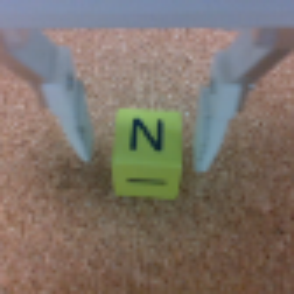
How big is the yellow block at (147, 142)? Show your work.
Real span: about 4.4 cm
Endpoints: (147, 110), (147, 194)
Span in the image = 194 - 110 = 84 px
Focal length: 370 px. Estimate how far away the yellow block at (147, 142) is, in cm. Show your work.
Depth = focal length * real span / span in the image = 370 * 4.4 / 84 = 19.4 cm
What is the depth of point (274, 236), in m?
0.191
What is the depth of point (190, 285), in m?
0.177
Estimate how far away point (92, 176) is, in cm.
20.9
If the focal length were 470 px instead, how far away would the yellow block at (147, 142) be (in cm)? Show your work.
Depth = focal length * real span / span in the image = 470 * 4.4 / 84 = 24.6 cm
